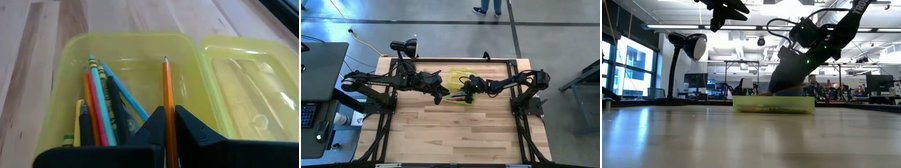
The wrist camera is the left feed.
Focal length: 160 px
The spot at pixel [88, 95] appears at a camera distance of 162 millimeters.
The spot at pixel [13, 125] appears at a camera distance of 152 millimeters.
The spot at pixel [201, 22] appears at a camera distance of 256 millimeters.
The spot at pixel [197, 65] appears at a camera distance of 160 millimeters.
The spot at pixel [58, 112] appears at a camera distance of 162 millimeters.
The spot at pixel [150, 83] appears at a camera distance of 185 millimeters.
